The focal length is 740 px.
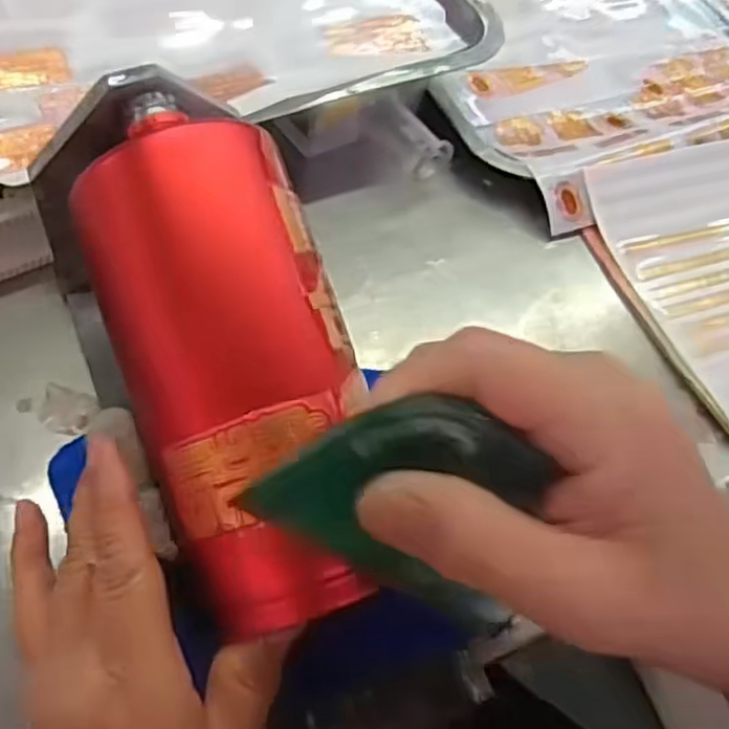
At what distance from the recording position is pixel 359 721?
0.30 metres

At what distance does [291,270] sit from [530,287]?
204mm

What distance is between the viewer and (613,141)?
0.45 meters

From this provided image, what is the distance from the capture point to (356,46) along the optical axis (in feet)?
1.36

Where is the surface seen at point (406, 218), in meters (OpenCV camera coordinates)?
(0.022, -0.088, 0.434)

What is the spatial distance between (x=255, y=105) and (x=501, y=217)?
0.16m

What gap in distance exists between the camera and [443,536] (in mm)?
192

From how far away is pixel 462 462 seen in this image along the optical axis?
19.6 cm

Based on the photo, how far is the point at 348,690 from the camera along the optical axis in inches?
11.83

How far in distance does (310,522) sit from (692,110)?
41.1 cm

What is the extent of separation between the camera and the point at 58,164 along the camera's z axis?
0.940ft

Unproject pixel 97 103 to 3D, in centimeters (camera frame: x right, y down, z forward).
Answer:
(-10.8, -10.6, 27.5)

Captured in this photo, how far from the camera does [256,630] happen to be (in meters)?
0.25

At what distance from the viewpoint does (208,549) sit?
24.8 centimetres

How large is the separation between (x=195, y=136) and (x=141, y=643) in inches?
6.61

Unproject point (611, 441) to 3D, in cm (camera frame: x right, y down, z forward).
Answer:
(5.5, 1.6, 18.8)

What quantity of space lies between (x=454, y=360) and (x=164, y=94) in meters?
0.17
